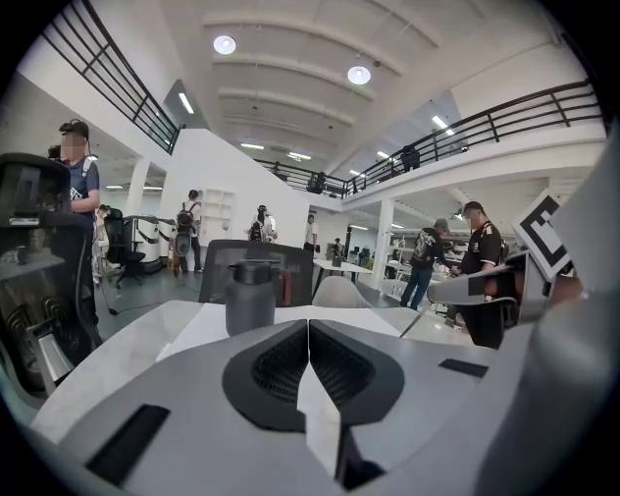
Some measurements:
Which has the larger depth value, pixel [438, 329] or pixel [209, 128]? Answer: Pixel [209, 128]
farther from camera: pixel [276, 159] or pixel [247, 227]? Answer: Pixel [276, 159]
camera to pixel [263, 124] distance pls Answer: 493 centimetres
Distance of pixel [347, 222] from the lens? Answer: 576 centimetres
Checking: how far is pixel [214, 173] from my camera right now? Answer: 285 centimetres
